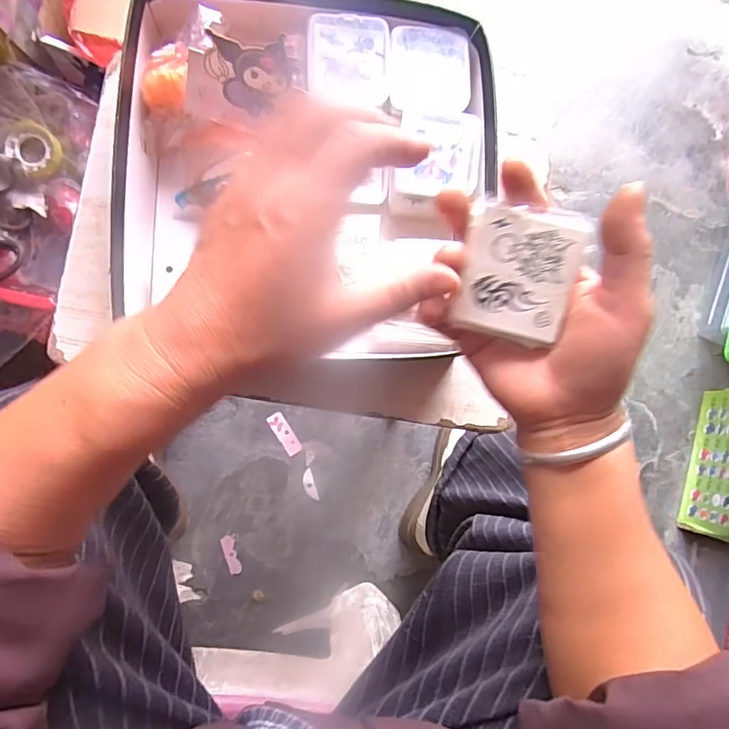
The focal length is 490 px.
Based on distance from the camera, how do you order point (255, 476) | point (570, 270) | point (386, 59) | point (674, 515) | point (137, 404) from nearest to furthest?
point (137, 404), point (570, 270), point (386, 59), point (255, 476), point (674, 515)

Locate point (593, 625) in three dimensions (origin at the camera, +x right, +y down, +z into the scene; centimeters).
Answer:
(12.3, 14.1, 26.2)

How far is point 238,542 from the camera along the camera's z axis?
73.6 cm

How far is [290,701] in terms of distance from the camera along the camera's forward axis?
1.461ft

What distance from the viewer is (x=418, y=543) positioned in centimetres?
72.1

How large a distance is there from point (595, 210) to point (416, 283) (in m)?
0.788

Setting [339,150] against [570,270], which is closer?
[339,150]

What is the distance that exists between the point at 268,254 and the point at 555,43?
3.186 ft

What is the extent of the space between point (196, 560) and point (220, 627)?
105 mm

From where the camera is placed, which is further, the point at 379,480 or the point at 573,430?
the point at 379,480

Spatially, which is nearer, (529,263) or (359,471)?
(529,263)

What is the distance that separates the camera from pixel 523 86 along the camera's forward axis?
83.9 centimetres

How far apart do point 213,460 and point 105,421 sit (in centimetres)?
58.0

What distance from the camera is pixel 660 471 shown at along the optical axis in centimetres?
84.7

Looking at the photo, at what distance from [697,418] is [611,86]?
60.9 cm

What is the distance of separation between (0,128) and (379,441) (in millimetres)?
592

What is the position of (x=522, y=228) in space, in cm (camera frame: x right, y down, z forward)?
(7.8, -6.8, 24.1)

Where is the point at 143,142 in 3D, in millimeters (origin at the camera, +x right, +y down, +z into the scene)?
(-143, -143, 313)

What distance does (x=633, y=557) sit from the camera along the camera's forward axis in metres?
0.255

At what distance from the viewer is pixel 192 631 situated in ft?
2.339

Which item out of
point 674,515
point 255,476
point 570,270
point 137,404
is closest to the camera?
point 137,404

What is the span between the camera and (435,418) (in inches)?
13.96

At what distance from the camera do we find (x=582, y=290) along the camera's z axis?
24.8 centimetres
